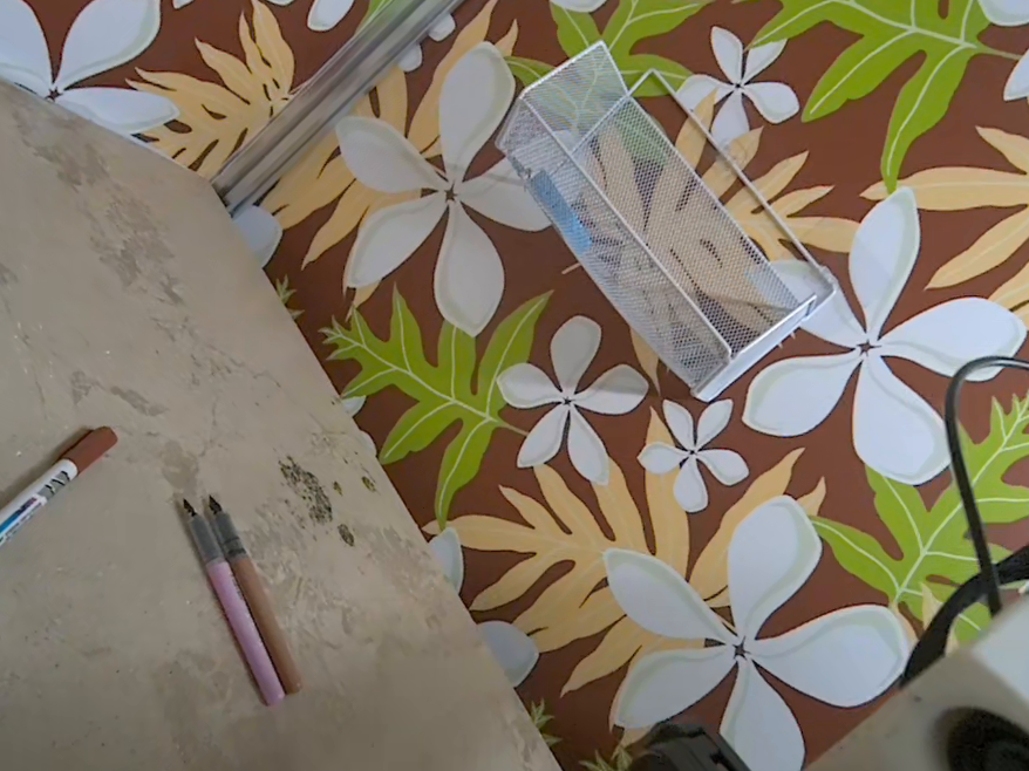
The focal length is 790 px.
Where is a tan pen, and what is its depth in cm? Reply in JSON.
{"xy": [231, 540], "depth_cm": 46.4}
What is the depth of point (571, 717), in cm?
77.6
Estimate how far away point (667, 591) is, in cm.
74.1
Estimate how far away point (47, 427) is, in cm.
39.7
